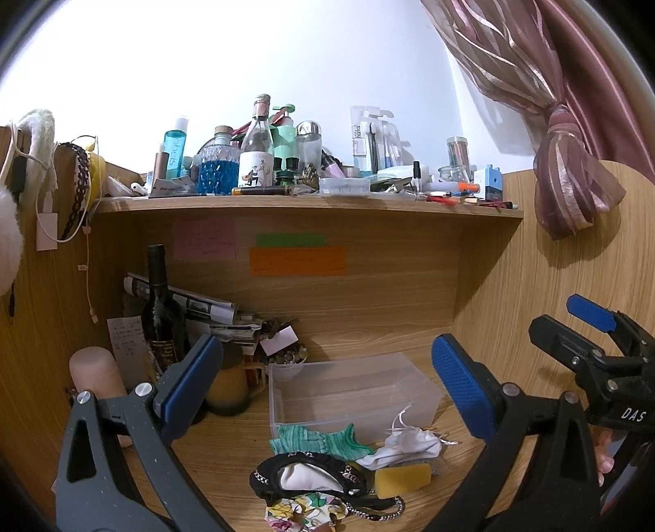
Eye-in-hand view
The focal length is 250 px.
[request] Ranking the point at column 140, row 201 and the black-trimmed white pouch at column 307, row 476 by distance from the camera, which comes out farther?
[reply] Farther: the point at column 140, row 201
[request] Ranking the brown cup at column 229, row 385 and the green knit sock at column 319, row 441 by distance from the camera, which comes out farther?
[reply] Farther: the brown cup
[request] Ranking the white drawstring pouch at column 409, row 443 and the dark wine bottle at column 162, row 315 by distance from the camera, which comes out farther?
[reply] Farther: the dark wine bottle
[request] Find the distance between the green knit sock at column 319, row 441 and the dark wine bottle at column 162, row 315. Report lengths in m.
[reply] ~0.266m
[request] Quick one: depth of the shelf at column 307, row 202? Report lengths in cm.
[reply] 30.8cm from the camera.
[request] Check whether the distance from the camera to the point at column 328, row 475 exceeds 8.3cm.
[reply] Yes
